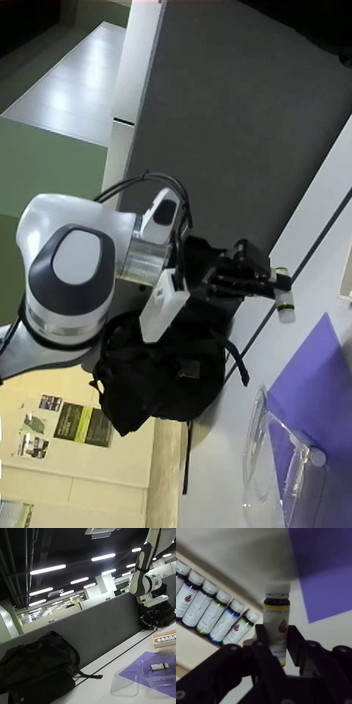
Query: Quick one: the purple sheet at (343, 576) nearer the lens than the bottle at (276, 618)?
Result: no
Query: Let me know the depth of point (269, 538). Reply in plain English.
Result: Maybe 26.4 centimeters.
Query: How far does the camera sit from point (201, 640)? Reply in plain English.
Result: Looks like 27.7 centimeters.
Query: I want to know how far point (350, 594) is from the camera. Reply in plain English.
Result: 31.5 centimeters or so.
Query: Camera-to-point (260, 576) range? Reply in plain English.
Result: Around 28.2 centimeters.
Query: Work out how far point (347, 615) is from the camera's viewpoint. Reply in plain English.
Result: Point (347, 615) sits about 32.9 centimeters away.
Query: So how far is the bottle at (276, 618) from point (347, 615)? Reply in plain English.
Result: I get 21.4 centimeters.
